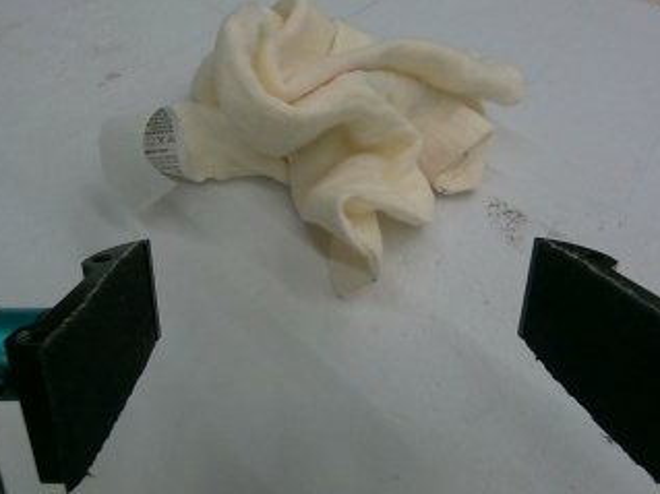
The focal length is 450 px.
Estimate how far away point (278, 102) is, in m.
0.147
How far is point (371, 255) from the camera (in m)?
0.151
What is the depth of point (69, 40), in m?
0.283
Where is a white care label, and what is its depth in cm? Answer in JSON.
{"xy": [162, 137], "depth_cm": 19.4}
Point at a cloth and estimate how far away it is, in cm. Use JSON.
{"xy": [338, 112], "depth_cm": 15.6}
